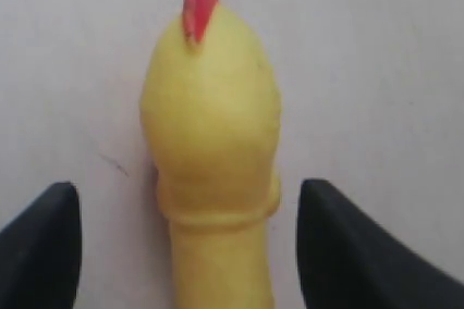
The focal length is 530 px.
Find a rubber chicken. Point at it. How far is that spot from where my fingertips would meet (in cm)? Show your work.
Where the fingertips would meet: at (187, 218), depth ≈ 12.0 cm
Rubber chicken: at (211, 98), depth ≈ 12.5 cm
Forward = object depth − fingertip depth = 12.5 − 12.0 = 0.5 cm
Right of the fingertips ≈ 0.6 cm
Down from the fingertips ≈ -2.7 cm
Total distance = √(forward² + right² + down²) = √(0.5² + 0.6² + (-2.7)²) = 2.8 cm
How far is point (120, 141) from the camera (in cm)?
17.3
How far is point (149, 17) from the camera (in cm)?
18.3
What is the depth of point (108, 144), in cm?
17.2
